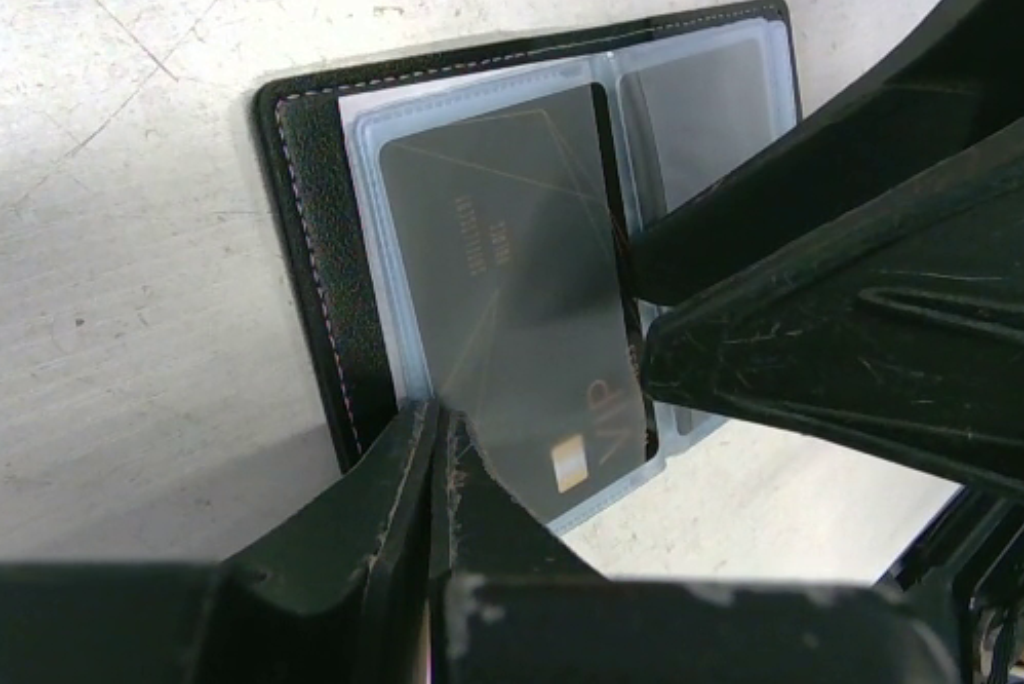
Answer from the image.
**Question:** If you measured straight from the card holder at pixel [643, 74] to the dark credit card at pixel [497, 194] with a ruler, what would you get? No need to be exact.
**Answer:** distance from the card holder at pixel [643, 74] to the dark credit card at pixel [497, 194] is roughly 5 centimeters

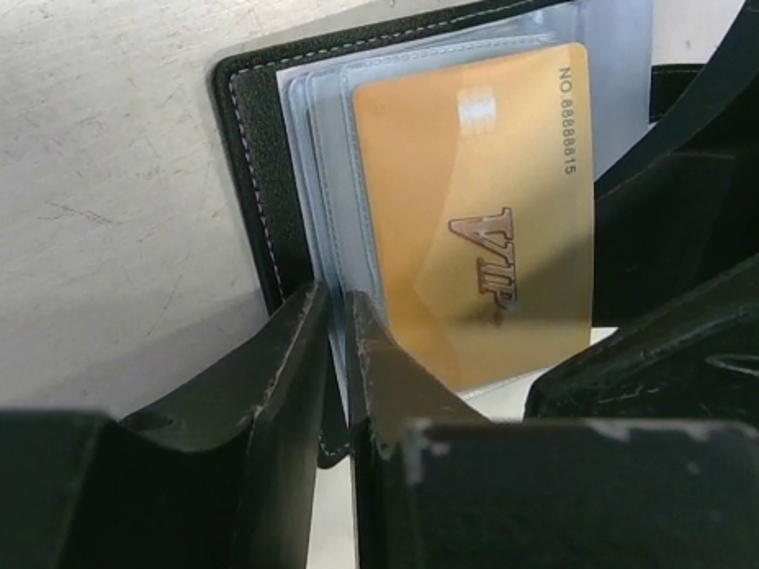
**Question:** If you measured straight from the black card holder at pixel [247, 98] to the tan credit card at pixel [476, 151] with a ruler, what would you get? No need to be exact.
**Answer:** distance from the black card holder at pixel [247, 98] to the tan credit card at pixel [476, 151] is roughly 5 centimeters

